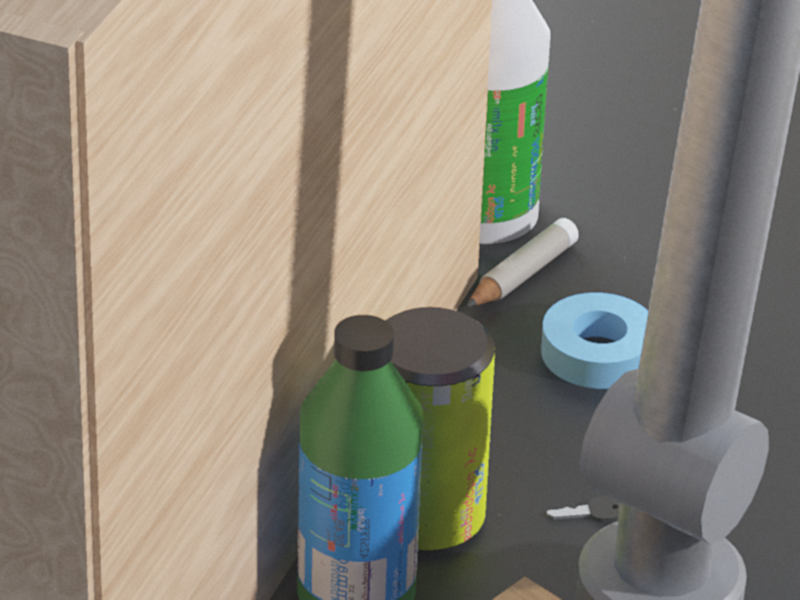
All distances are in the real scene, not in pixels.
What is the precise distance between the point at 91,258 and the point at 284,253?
24.9 centimetres

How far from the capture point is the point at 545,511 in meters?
1.81

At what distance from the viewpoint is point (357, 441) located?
5.449ft

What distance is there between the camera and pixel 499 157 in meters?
1.98

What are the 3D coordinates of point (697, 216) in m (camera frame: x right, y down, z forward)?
(0.143, -0.040, 1.591)

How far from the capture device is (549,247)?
1988mm

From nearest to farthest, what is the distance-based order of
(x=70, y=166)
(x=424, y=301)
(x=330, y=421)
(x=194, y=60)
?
(x=70, y=166) → (x=194, y=60) → (x=330, y=421) → (x=424, y=301)

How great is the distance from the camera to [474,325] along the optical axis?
5.728ft

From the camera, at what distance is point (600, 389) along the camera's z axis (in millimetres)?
1902

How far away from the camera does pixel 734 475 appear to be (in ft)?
5.46

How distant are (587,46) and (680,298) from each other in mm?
603

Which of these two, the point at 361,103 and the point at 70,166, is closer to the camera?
the point at 70,166

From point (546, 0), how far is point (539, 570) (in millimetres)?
579

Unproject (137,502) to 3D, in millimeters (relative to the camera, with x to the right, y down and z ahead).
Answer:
(-121, 93, 1522)

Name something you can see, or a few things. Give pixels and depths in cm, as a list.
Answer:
- key (592,510): 181.2 cm

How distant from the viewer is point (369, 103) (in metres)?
1.70

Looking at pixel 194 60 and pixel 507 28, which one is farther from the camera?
pixel 507 28

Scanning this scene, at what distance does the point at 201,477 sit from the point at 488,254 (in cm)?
44.7
